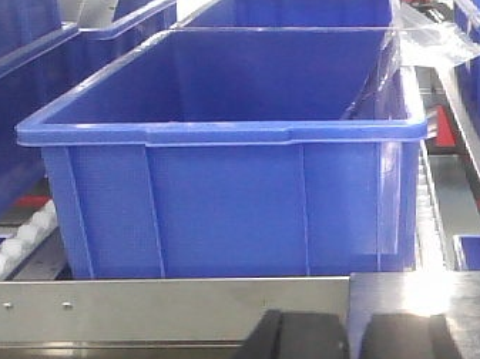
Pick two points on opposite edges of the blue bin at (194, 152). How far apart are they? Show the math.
Actual span ≈ 32.0 cm
Edge pixels: (45, 155), (418, 150)
Apparent span = √((418 - 45)² + (155 - 150)²) = 373 px
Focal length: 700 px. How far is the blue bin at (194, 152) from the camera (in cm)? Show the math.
Distance = focal length · actual span / apparent span = 700 · 32.0 / 373 = 60.1 cm
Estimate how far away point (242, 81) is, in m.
1.022
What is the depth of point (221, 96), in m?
1.028
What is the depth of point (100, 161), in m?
0.608
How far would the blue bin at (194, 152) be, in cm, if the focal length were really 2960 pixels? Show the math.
Distance = focal length · actual span / apparent span = 2960 · 32.0 / 373 = 253.9 cm
